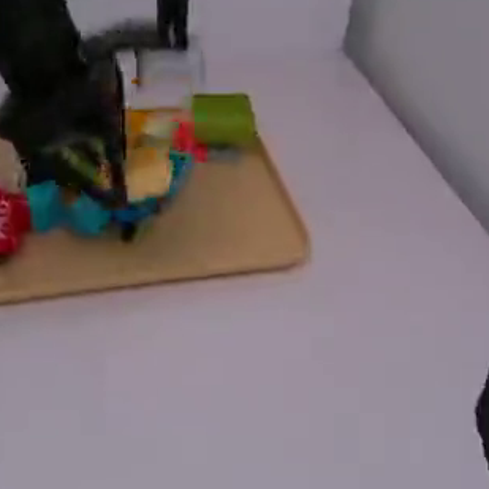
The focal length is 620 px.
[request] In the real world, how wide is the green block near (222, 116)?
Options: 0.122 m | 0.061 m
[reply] 0.061 m
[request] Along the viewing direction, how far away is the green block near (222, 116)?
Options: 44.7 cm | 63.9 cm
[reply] 63.9 cm
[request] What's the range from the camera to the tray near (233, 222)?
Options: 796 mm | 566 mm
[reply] 566 mm
